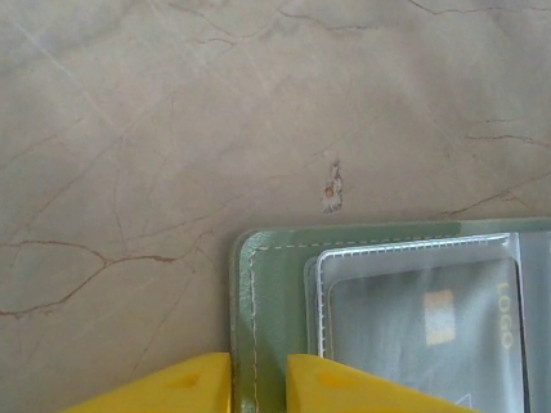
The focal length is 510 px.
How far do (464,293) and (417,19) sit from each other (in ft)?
0.22

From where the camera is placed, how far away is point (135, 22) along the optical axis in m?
0.09

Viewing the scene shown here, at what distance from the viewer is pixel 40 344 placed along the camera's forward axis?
8.0cm

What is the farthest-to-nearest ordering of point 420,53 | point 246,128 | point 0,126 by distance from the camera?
point 420,53, point 246,128, point 0,126

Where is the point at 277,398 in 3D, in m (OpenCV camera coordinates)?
(0.000, 0.036, 0.095)

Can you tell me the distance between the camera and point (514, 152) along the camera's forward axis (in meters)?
0.14

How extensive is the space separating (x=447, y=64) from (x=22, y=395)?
0.379 feet

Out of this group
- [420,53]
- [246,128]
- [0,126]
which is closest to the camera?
[0,126]

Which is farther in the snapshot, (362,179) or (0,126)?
(362,179)

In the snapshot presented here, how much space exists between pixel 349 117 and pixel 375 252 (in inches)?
1.17

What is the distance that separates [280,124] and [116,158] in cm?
3.4

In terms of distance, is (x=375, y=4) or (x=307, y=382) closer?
(x=307, y=382)

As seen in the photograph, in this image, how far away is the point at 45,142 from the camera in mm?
81

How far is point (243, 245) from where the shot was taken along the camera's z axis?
0.315 feet

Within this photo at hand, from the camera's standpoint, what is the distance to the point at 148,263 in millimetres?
89

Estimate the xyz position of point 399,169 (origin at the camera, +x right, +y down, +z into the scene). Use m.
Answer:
(0.029, -0.009, 0.118)

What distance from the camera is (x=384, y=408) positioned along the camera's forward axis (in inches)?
2.81

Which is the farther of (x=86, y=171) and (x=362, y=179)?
(x=362, y=179)

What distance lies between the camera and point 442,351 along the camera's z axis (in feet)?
0.37

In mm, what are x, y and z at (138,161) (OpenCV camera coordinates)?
(-24, -8, 88)

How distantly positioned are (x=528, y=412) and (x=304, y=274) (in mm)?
73

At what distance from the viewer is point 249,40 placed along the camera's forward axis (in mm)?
99

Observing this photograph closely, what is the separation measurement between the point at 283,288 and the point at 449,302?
43 millimetres
